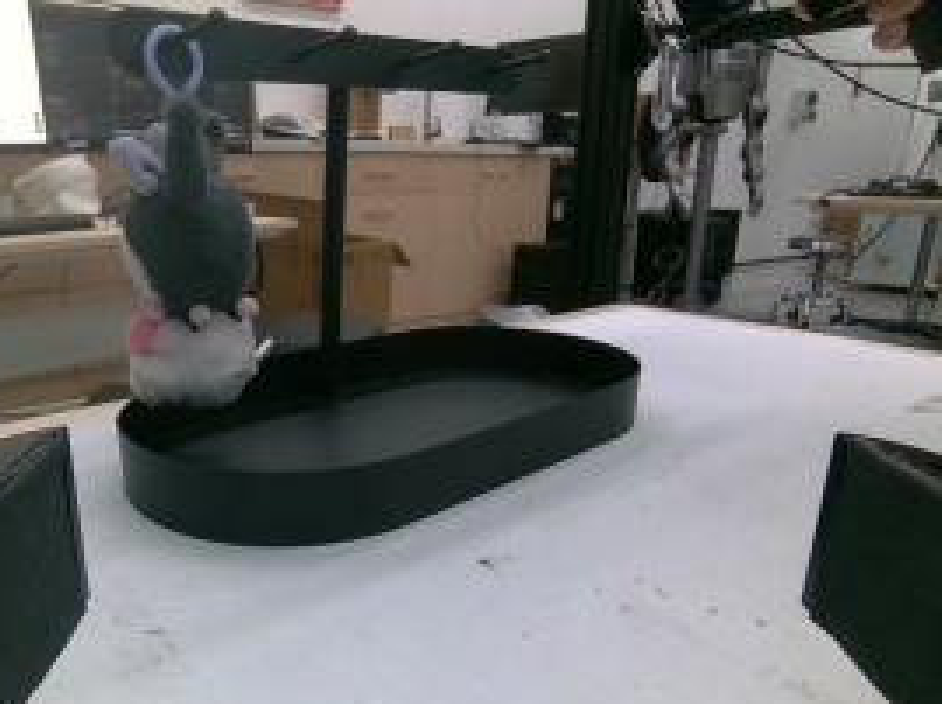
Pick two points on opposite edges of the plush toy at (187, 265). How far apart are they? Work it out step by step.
Actual span: about 12.6 cm
Endpoints: (173, 96), (200, 403)
Span in the image = sqrt((200 - 173)^2 + (403 - 96)^2) = 308 px
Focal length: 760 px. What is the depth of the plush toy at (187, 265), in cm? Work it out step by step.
Distance = focal length * actual span / span in the image = 760 * 12.6 / 308 = 31.1 cm
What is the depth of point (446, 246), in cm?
333.0
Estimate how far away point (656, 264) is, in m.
4.066
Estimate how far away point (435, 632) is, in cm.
22.4
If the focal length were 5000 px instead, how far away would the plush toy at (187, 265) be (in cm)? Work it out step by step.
Distance = focal length * actual span / span in the image = 5000 * 12.6 / 308 = 204.5 cm
